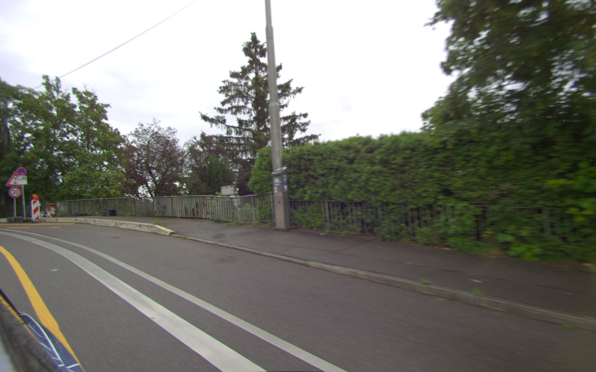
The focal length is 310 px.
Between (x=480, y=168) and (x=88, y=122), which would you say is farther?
(x=88, y=122)

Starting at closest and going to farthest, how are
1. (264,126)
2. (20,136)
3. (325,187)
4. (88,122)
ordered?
(325,187) → (264,126) → (88,122) → (20,136)

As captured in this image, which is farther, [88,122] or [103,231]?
[88,122]

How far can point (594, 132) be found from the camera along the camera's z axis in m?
4.65

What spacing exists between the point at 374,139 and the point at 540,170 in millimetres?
3835

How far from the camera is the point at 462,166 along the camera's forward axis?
20.2ft

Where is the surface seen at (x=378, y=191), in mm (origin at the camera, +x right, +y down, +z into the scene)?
(2015, 142, 7355)

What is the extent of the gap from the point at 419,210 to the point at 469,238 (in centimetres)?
119

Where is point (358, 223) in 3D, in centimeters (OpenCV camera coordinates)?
(166, 97, 791)

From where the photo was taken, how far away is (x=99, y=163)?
72.7 ft

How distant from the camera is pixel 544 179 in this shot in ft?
17.4

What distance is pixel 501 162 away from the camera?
5.60m

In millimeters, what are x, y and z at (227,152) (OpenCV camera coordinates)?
(-4505, -2167, 21275)

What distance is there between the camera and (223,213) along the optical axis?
1437 centimetres

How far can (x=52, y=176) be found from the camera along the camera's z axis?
75.6 ft

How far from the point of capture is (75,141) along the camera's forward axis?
88.3 feet

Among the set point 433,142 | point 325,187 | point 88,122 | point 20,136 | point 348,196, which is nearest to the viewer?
point 433,142

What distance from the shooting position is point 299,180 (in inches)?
370

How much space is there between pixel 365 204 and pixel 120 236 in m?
7.92

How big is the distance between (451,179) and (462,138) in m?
0.82

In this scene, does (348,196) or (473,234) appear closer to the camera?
(473,234)

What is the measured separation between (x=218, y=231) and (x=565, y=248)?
28.3 feet

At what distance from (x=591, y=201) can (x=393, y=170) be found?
3.43 meters
